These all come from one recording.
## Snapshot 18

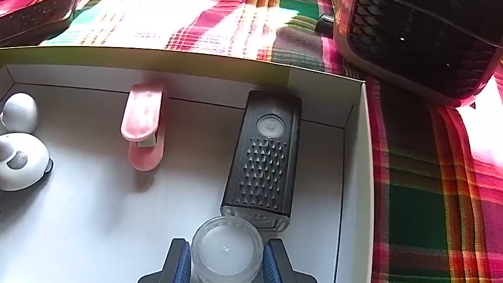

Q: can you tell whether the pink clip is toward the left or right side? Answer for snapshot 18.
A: left
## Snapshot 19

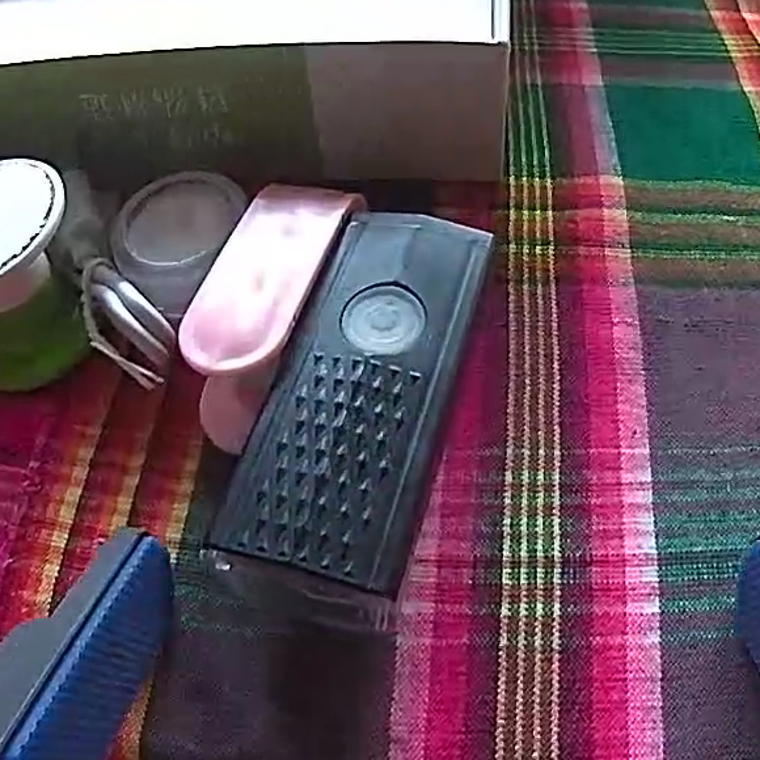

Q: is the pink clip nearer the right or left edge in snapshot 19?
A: left
